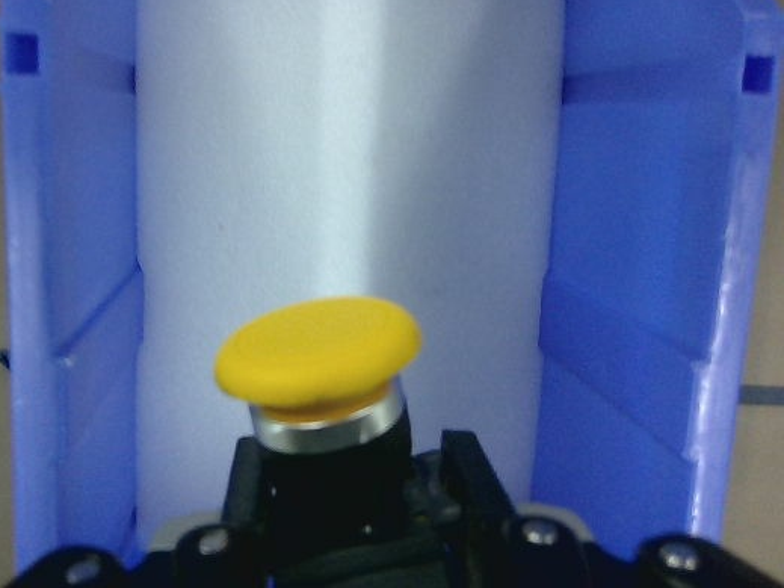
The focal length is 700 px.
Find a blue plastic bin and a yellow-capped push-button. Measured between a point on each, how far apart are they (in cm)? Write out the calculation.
Blue plastic bin: pixel (674, 29), depth ~ 21.5 cm
Yellow-capped push-button: pixel (316, 360), depth ~ 14.9 cm
Gap across the image ~ 14.2 cm
Depth gap = 21.5 - 14.9 = 6.6 cm
Straight-line distance = sqrt(gap across the image**2 + depth gap**2) = sqrt(14.2**2 + 6.6**2) = 15.7 cm
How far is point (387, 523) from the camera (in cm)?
12.4
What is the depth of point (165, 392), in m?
0.293
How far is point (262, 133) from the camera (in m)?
0.285
